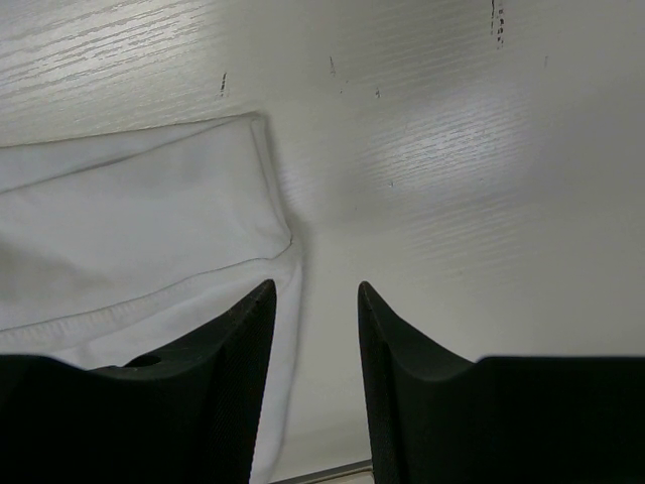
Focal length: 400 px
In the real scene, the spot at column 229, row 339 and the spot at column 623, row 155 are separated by 224 mm, point to point.
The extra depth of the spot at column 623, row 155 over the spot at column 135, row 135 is 34 mm.
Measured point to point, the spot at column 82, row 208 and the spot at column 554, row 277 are 276 mm apart.
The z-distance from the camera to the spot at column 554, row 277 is 253 mm.
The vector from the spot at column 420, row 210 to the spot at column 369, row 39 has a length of 90 mm.
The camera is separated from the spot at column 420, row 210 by 213 mm.
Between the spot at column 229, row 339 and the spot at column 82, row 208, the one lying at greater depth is the spot at column 82, row 208.
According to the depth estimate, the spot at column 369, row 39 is 164 mm from the camera.
